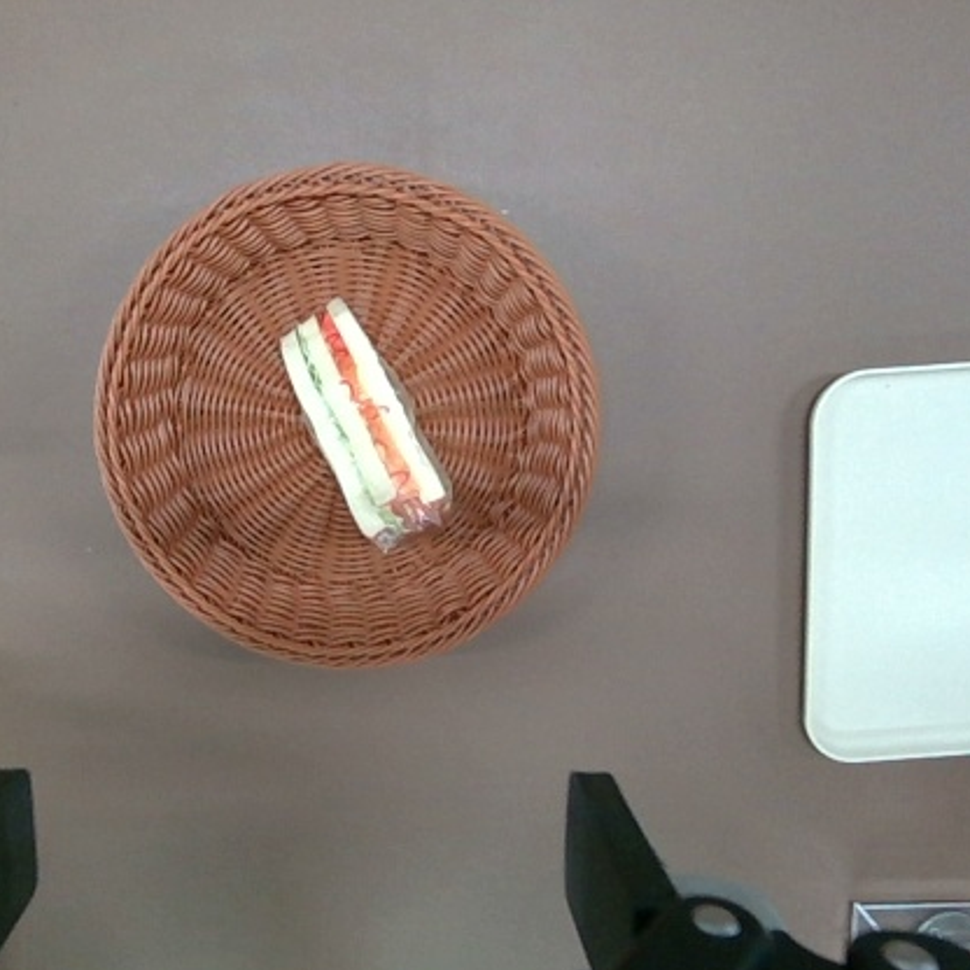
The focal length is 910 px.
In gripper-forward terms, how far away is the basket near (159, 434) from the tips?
16.0 inches
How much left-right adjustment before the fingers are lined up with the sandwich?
right 0.3 inches
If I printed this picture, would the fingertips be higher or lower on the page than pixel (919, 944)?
higher
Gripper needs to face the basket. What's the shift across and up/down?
left 4.7 inches, up 0.9 inches
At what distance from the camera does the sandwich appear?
19.0 inches
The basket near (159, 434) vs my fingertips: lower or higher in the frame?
higher
